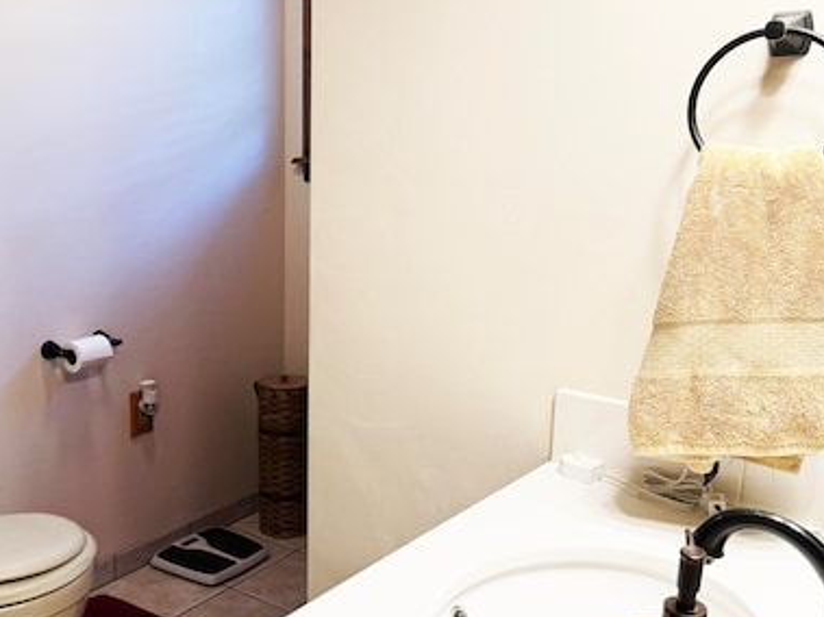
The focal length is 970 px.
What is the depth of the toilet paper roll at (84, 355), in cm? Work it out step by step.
Edge pixels: (61, 363), (112, 341)
Physical span ≈ 15.7 cm
Apparent span = √((112 − 61)² + (363 − 341)²) = 56 px
Depth = focal length × physical span / apparent span = 970 × 15.7 / 56 = 271.9 cm
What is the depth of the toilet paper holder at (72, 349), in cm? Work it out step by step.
Edge pixels: (41, 357), (123, 340)
Physical span ≈ 23.1 cm
Apparent span = √((123 − 41)² + (357 − 340)²) = 84 px
Depth = focal length × physical span / apparent span = 970 × 23.1 / 84 = 266.8 cm
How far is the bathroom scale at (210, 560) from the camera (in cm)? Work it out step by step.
Edge pixels: (150, 564), (269, 551)
Physical span ≈ 38.9 cm
Apparent span = √((269 − 150)² + (564 − 551)²) = 120 px
Depth = focal length × physical span / apparent span = 970 × 38.9 / 120 = 314.4 cm
